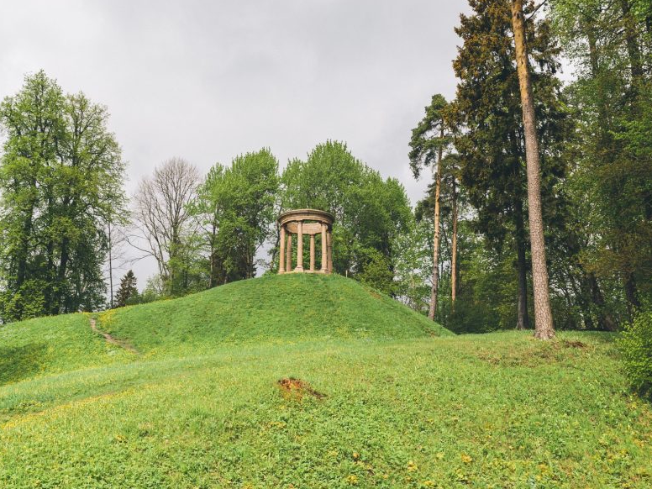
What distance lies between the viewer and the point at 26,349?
67.1 ft

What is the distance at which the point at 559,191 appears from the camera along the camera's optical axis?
23.4 meters

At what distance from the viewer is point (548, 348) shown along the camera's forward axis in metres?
13.6

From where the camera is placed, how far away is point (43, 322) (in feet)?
78.9

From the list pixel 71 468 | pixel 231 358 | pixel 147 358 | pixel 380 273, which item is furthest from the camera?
pixel 380 273

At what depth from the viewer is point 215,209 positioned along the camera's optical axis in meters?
42.4

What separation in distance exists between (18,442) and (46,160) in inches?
1168

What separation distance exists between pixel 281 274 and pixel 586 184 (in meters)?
19.7

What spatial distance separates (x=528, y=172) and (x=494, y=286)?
20479mm

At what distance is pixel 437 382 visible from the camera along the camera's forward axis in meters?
11.3

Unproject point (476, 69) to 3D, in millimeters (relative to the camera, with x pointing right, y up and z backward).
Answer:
(7790, 9103, -22724)

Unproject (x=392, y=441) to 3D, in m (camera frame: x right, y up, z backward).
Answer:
(1.29, -3.84, -8.52)

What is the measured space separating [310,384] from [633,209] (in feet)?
46.5

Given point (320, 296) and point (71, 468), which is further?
point (320, 296)

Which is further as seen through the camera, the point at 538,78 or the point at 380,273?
the point at 380,273

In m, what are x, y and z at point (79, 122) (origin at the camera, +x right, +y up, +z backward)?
(-20.00, 9.90, -33.85)

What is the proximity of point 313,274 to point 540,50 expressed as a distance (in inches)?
742

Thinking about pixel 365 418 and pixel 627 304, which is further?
pixel 627 304

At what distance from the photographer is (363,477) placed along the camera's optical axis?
748 cm

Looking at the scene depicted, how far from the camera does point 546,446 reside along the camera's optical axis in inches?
346

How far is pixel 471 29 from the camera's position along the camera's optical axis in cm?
2329

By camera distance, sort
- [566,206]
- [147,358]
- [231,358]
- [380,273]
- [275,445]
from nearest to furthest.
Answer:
[275,445]
[231,358]
[147,358]
[566,206]
[380,273]

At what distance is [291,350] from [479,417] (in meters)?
9.01
